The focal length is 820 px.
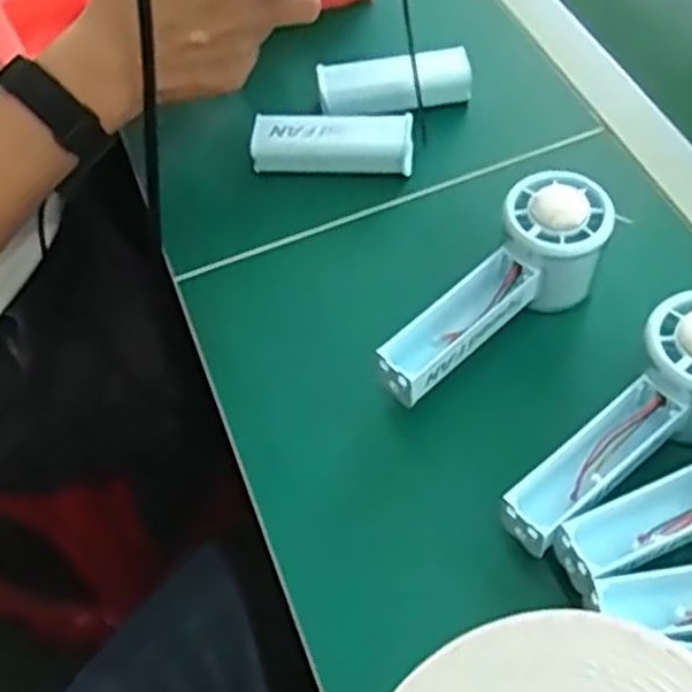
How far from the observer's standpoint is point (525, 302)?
0.45 m

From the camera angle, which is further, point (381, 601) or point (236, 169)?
point (236, 169)

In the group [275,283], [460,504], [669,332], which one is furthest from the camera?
[275,283]

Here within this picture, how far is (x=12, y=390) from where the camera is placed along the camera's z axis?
61.4cm

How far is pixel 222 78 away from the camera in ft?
1.66

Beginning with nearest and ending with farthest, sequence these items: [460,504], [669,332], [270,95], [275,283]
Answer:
[669,332] < [460,504] < [275,283] < [270,95]

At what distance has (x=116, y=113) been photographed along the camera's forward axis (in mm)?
494

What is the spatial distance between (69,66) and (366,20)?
0.26m

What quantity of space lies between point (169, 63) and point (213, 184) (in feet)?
0.30

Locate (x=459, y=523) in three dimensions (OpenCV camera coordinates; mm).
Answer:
(64, 100, 466)

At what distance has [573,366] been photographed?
46.0 centimetres

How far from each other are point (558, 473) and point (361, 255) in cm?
19.7

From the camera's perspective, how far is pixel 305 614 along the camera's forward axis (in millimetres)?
494

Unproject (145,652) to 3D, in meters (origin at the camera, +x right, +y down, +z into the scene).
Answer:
(-0.128, 0.195, 0.528)

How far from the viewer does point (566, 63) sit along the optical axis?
560 millimetres

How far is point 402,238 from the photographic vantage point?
51.6 centimetres

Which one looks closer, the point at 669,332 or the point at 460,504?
the point at 669,332

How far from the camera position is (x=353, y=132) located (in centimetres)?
52.4

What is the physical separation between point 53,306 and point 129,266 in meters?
0.07

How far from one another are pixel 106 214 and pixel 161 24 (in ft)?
0.54

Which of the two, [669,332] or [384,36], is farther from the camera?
[384,36]

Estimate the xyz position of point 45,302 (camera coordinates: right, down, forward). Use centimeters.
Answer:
(-22.2, -3.2, 61.2)

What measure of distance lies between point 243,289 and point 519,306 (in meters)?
0.17
